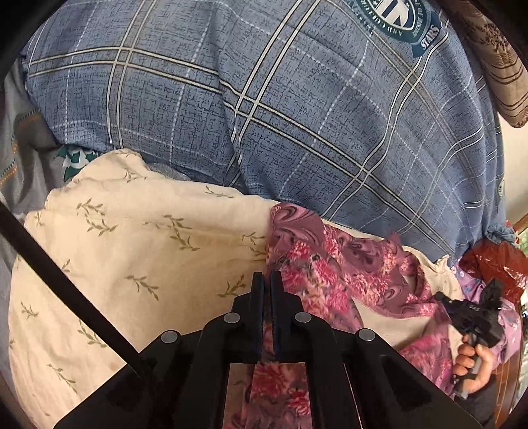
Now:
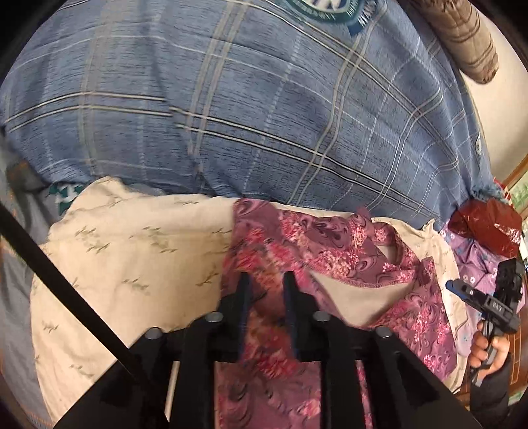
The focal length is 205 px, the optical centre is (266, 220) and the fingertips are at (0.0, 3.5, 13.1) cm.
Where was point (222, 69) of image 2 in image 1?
[286, 56]
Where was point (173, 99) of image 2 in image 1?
[226, 73]
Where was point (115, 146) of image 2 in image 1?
[143, 114]
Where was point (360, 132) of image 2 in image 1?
[406, 155]
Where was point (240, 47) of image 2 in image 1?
[308, 38]
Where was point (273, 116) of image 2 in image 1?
[329, 119]
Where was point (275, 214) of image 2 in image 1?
[321, 227]
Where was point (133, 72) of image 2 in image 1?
[184, 35]
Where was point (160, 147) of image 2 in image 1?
[197, 126]
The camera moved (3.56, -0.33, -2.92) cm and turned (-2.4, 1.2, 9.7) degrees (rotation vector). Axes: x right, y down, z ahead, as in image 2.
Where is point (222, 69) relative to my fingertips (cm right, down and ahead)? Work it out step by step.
In image 1: (286, 56)
Lens distortion: too large to triangulate
Estimated depth ≈ 17.2 cm
Right of the camera ≈ -4.7 cm
Down from the camera ≈ -16.2 cm
From the fingertips = (right, down, depth) - fingertips = (-4.7, -16.2, 17.2) - (0.0, 3.5, 13.1) = (-4.7, -19.7, 4.1) cm
Between the fingers? no
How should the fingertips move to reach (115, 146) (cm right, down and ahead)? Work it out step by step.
In image 1: (143, 114)
Lens distortion: too large to triangulate
Estimated depth ≈ 18.1 cm
Right of the camera ≈ -17.9 cm
Down from the camera ≈ -8.8 cm
From the fingertips = (right, down, depth) - fingertips = (-17.9, -8.8, 18.1) - (0.0, 3.5, 13.1) = (-17.9, -12.3, 5.0) cm
Between the fingers? no
